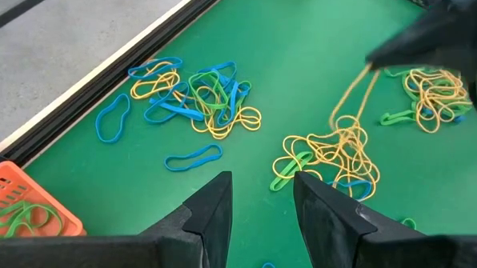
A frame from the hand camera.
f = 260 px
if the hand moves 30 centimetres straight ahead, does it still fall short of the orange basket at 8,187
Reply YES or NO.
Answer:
NO
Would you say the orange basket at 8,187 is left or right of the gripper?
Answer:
Aligning the TCP with the orange basket at 8,187 requires a shift to the left.
